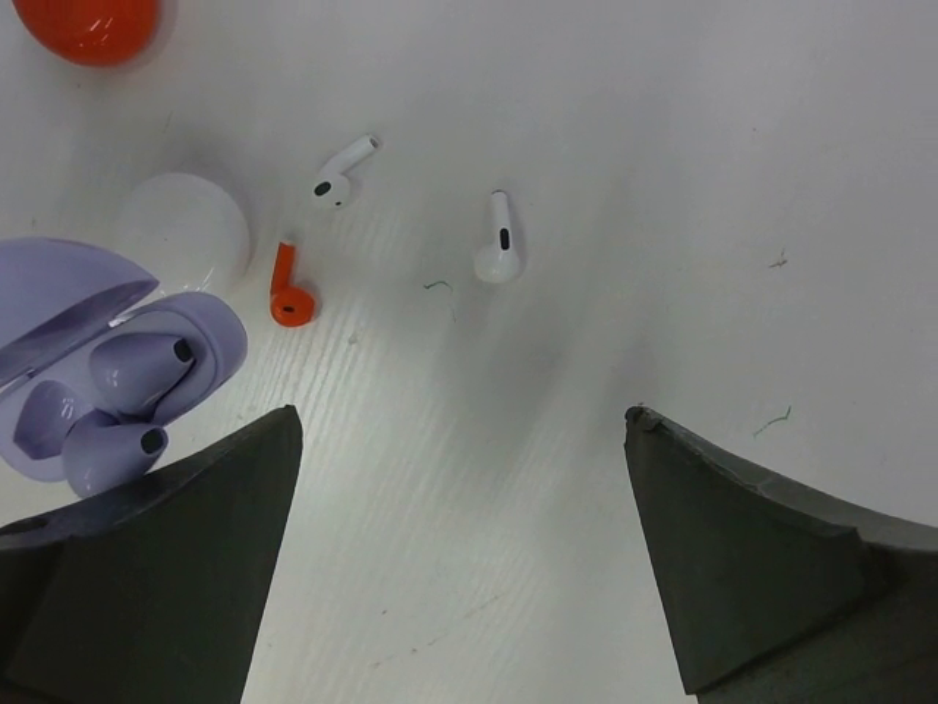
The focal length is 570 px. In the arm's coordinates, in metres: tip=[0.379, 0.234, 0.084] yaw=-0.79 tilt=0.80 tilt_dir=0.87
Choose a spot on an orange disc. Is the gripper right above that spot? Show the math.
Orange disc: at (93, 33)
Where the gripper would land: (481, 380)
Error right in the picture ≈ -0.136 m
Error up in the picture ≈ 0.125 m
Picture right, in the arm's axes = (cos(yaw), sin(yaw)) = (cos(-0.79), sin(-0.79)) = (0.704, -0.710)
Picture up, in the arm's axes = (-sin(yaw), cos(yaw)) = (0.710, 0.704)
Move = error right * picture right + error up * picture up = -0.136 * (0.704, -0.710) + 0.125 * (0.710, 0.704) = (-0.007, 0.185) m
Target = tip + move = (0.379, 0.234) + (-0.007, 0.185) = (0.372, 0.419) m
Length of the move = sqrt((-0.007)^2 + 0.185^2) = 0.185 m
Lined up (within 0.02 m)? 0.185 >= 0.02, so no
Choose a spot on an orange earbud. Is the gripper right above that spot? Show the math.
Orange earbud: at (290, 304)
Where the gripper would land: (481, 380)
Error right in the picture ≈ -0.069 m
Error up in the picture ≈ 0.029 m
Picture right, in the arm's axes = (cos(yaw), sin(yaw)) = (cos(-0.79), sin(-0.79)) = (0.704, -0.710)
Picture up, in the arm's axes = (-sin(yaw), cos(yaw)) = (0.710, 0.704)
Move = error right * picture right + error up * picture up = -0.069 * (0.704, -0.710) + 0.029 * (0.710, 0.704) = (-0.028, 0.069) m
Target = tip + move = (0.379, 0.234) + (-0.028, 0.069) = (0.351, 0.303) m
Length of the move = sqrt((-0.028)^2 + 0.069^2) = 0.074 m
Lined up (within 0.02 m)? 0.074 >= 0.02, so no
